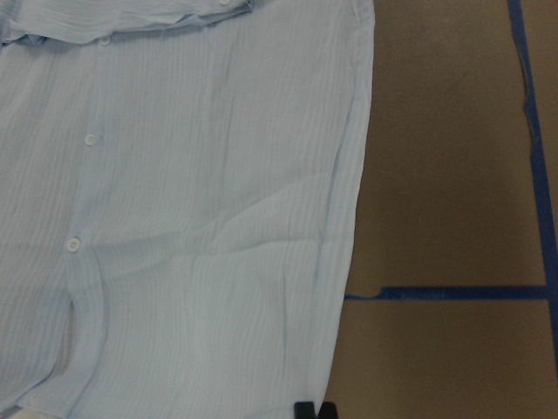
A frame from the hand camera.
Tell me if pixel (10,332) is nearer to the camera than 20 cm.
Nope.
How far off is pixel (170,41) from whoever took this picture?
38.1 cm.
How far from the camera would you say pixel (534,276) is?
28.4 cm.
Please give distance of pixel (200,195) from pixel (70,302).
13.4 cm.
Please tell me the depth of pixel (200,195) as seen from the camera.
32.3 cm.
